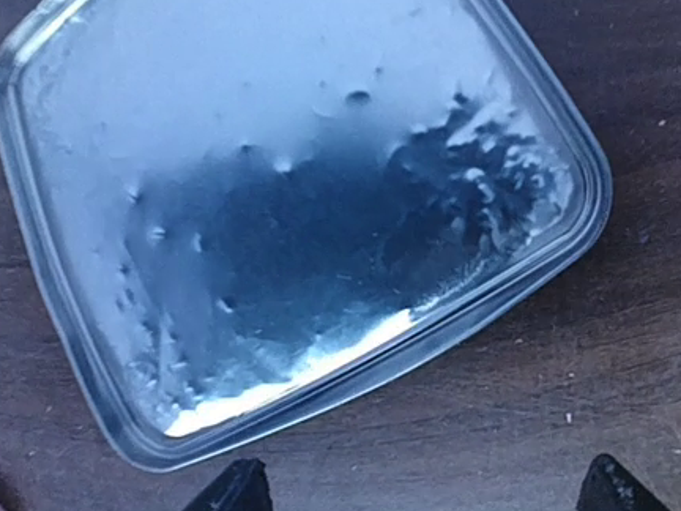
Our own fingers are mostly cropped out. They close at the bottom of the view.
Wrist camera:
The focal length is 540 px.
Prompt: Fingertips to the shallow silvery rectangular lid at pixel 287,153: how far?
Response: around 106 mm

